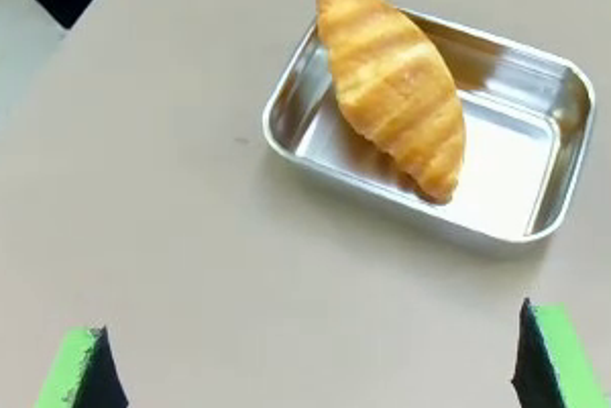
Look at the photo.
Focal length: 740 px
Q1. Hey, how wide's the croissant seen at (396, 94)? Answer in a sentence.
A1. I'd put it at 67 millimeters.

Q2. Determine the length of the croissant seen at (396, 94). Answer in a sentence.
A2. I'd say 126 millimeters.

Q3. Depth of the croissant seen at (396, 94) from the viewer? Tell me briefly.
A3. About 424 millimeters from the camera.

